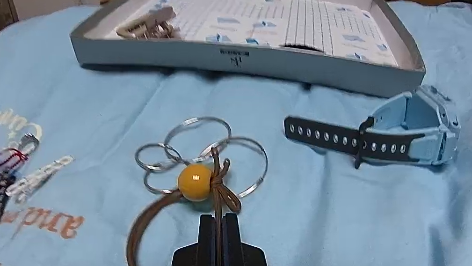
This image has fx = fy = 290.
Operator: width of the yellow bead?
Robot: 0.016 meters
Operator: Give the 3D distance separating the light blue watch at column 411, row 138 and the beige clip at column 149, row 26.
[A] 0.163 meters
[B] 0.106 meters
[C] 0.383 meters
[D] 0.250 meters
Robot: [D] 0.250 meters
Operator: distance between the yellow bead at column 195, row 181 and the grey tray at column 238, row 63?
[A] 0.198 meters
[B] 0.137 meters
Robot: [B] 0.137 meters
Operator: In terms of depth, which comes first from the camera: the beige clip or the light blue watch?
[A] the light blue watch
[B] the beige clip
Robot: [A] the light blue watch
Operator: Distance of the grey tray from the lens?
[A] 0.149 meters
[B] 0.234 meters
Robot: [B] 0.234 meters
